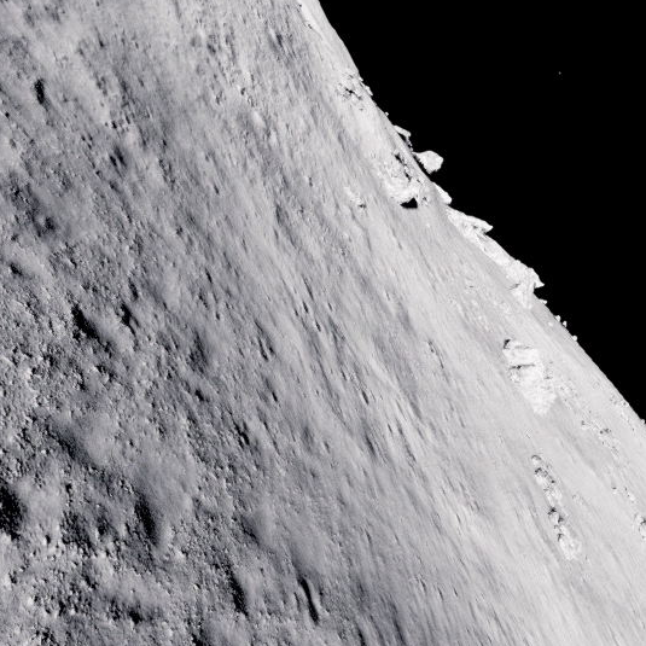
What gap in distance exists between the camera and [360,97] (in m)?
40.4

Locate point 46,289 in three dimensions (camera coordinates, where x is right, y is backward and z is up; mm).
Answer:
(-4923, -6872, 595)

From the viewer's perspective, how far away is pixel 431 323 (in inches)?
1110

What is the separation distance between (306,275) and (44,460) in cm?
1339

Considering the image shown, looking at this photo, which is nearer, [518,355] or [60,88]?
[60,88]

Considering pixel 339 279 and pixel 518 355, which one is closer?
pixel 339 279

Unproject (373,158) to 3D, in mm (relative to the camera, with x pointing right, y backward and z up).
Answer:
(4858, -37449, 15697)

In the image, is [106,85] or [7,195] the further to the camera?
[106,85]

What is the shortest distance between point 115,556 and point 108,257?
5.89 m

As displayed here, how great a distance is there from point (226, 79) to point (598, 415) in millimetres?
48550

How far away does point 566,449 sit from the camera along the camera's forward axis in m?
33.3

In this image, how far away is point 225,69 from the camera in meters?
20.5

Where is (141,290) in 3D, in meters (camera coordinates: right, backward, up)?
(-4.14, -8.84, 0.74)

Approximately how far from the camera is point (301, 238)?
19495 mm

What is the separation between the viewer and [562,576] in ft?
72.4

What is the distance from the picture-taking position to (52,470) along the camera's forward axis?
5.48 meters

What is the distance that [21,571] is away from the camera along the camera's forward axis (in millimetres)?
4636

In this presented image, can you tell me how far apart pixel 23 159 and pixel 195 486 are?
740 cm

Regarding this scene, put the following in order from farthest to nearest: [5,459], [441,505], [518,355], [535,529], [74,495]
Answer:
[518,355], [535,529], [441,505], [74,495], [5,459]

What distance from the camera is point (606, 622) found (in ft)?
74.9

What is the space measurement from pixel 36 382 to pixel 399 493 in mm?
12515

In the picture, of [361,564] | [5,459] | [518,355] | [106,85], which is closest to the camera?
[5,459]

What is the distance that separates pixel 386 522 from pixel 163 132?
49.9 feet
